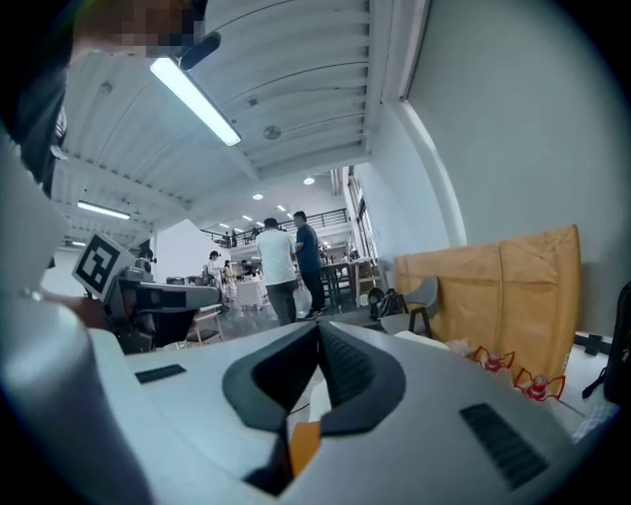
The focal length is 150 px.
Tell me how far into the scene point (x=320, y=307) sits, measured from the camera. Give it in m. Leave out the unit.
2.46

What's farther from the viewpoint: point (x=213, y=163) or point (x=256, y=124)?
point (x=213, y=163)

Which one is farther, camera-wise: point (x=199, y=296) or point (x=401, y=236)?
point (x=401, y=236)

